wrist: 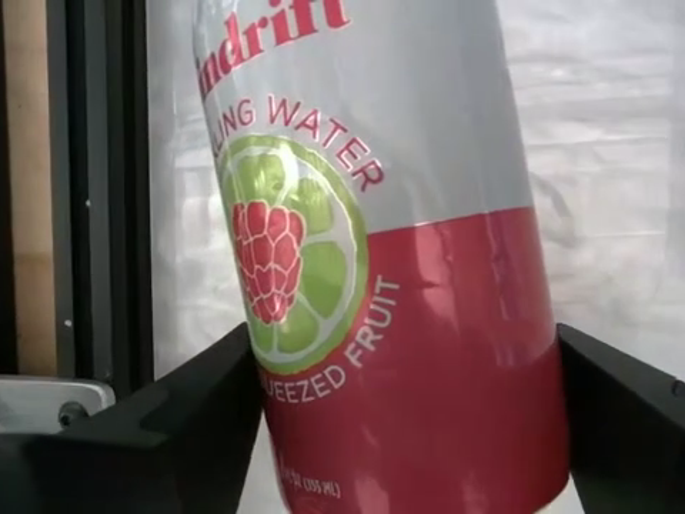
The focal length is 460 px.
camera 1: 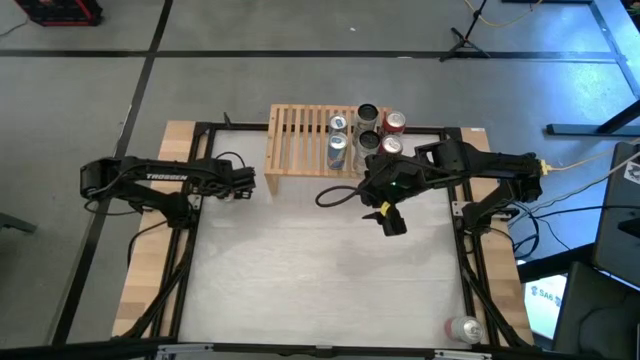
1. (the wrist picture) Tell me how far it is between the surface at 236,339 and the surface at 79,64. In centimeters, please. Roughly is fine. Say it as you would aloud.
Eleven centimetres.
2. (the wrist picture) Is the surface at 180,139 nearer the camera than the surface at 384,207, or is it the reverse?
The surface at 384,207.
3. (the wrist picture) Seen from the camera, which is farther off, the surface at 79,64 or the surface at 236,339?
The surface at 79,64.
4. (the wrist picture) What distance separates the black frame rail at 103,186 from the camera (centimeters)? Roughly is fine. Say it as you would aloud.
Fourteen centimetres.
